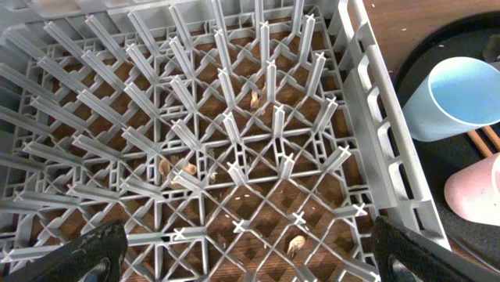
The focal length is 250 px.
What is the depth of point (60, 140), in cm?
35.4
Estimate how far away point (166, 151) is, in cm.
33.3
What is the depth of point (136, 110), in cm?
36.3
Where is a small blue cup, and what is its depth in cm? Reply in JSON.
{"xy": [451, 106], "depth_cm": 29.9}
